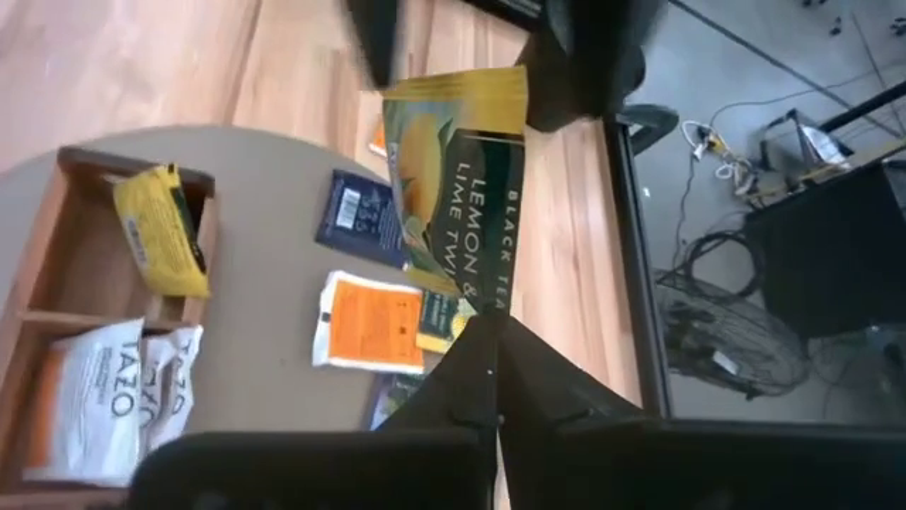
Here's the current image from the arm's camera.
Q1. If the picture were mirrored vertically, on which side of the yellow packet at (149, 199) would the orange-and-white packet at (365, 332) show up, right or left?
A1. right

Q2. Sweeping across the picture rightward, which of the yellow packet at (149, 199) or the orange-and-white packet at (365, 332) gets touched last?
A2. the orange-and-white packet

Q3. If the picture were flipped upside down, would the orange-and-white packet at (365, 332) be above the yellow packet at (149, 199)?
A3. yes

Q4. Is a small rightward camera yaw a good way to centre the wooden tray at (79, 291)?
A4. no

